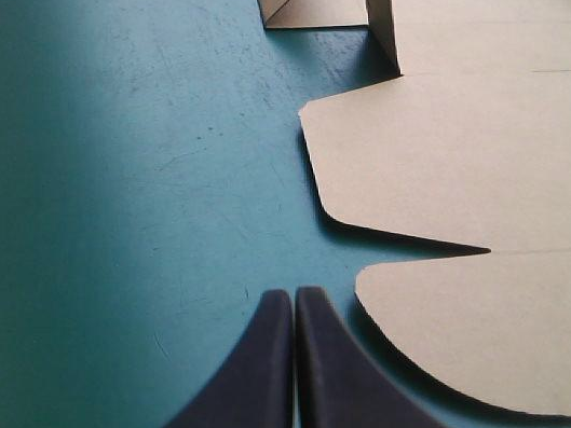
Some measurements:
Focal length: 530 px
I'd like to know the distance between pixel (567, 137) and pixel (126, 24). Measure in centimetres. Just about 39.8 centimetres.
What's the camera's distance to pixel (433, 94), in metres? That's 0.450 metres.
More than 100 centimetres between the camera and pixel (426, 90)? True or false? False
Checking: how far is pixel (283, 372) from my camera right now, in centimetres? Maybe 8.5 centimetres.
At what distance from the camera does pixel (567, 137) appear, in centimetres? 41.9 centimetres from the camera.
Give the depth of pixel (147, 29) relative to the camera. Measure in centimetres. The camera is 49.7 centimetres from pixel (147, 29).
